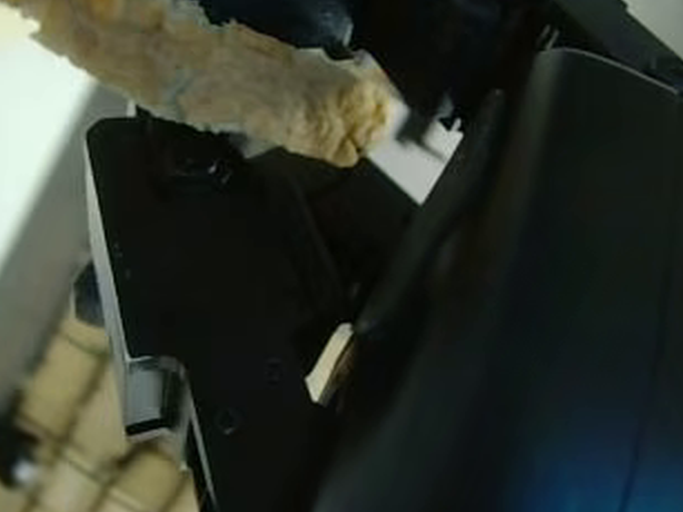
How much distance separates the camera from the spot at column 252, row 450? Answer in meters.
about 0.071 m

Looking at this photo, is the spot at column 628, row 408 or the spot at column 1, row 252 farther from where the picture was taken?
the spot at column 1, row 252

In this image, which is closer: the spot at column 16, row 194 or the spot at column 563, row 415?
the spot at column 563, row 415

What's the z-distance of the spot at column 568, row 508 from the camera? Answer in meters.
about 0.055 m

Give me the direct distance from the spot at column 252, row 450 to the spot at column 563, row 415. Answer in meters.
about 0.032 m

